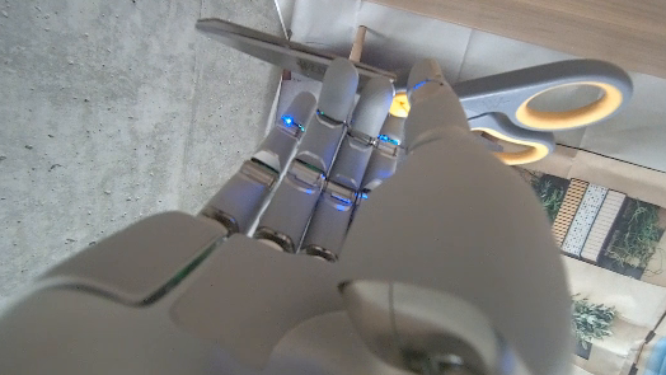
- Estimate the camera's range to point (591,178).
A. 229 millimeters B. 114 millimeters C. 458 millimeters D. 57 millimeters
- C
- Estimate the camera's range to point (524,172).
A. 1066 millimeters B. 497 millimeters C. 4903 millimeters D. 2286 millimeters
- B
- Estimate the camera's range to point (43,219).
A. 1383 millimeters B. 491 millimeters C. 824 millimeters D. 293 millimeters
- B
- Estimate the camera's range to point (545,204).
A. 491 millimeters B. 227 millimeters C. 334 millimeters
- A
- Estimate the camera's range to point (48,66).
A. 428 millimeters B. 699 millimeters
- A
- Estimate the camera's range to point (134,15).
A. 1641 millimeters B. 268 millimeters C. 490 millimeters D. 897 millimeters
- C
